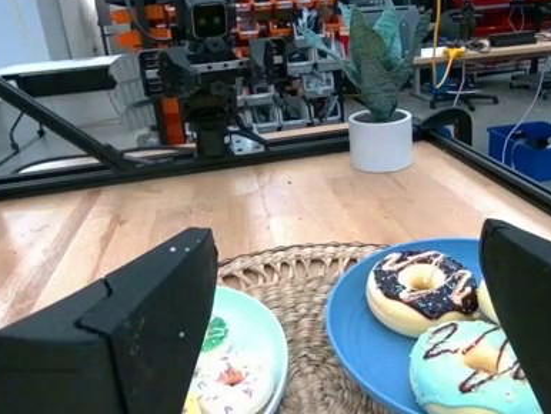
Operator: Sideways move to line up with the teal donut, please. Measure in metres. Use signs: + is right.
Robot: 0.067
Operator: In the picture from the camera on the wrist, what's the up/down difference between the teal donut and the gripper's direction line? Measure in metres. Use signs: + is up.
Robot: -0.143
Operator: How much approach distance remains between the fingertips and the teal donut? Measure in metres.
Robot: 0.090
